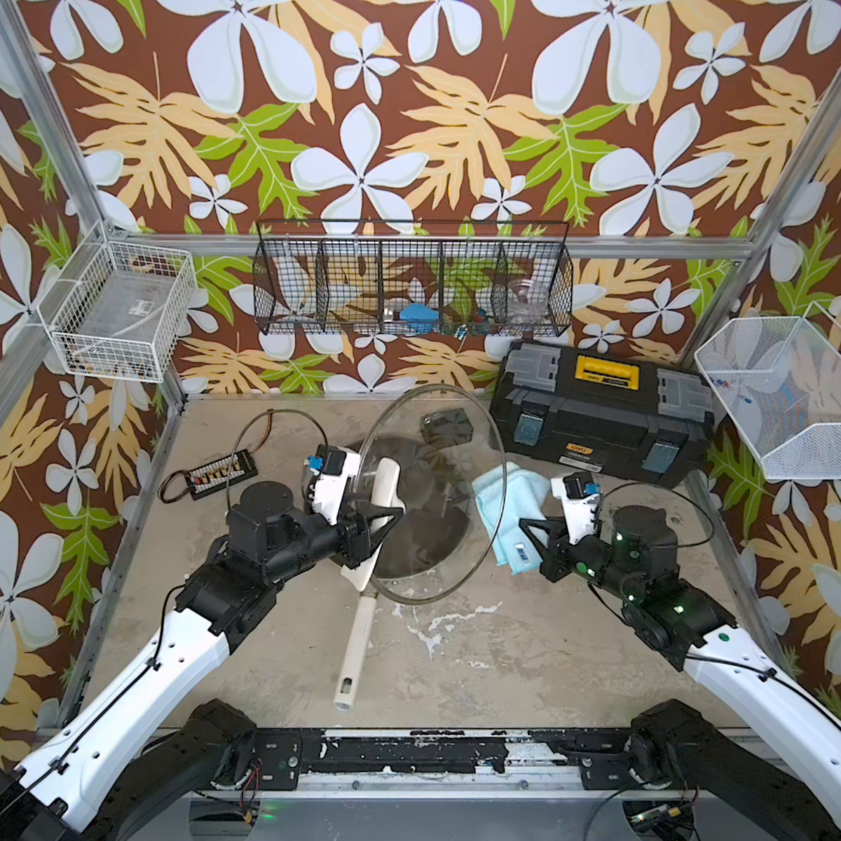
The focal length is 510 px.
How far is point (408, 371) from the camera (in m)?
1.221
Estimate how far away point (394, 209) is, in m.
0.915
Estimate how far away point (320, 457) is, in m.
0.615
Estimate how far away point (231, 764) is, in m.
0.659
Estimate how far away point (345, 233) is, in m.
0.947
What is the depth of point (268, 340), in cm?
114.8
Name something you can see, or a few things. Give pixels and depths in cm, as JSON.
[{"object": "black wire basket", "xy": [360, 276], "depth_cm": 100.3}, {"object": "black base rail", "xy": [602, 757], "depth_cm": 75.5}, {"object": "blue object in basket", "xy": [420, 317], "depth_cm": 96.4}]
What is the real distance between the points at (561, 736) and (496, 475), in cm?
41.0
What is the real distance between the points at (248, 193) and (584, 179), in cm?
57.9
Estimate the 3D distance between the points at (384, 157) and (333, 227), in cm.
15.5
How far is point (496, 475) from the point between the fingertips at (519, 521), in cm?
7.8
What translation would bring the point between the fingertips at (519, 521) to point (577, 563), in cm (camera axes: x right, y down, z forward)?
5.2, 4.1, -10.0
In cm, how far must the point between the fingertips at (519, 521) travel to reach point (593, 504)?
13.5
